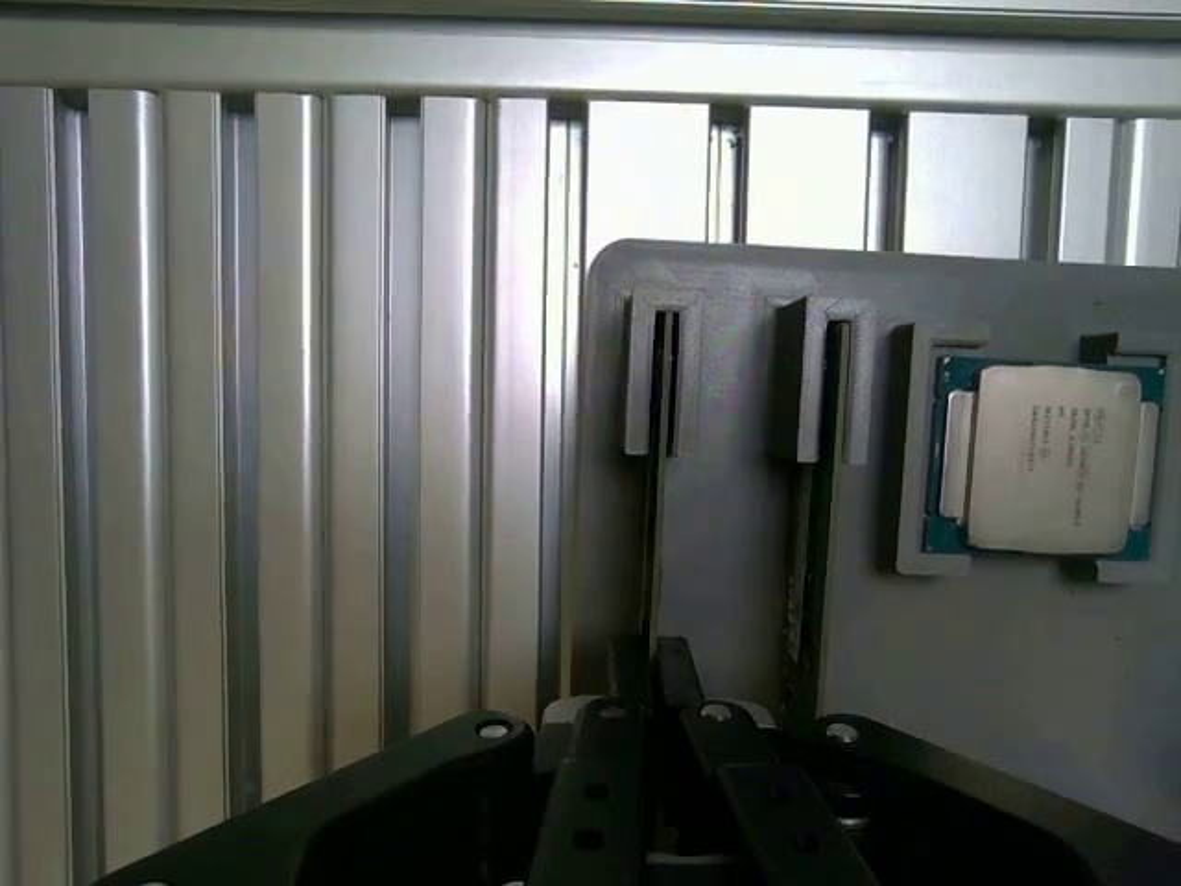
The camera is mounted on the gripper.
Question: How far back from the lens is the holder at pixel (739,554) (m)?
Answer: 0.176 metres

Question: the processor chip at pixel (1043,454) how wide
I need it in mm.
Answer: 51 millimetres

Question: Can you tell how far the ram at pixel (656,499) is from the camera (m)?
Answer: 0.168 metres

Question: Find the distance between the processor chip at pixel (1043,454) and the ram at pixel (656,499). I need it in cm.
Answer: 8.7 centimetres

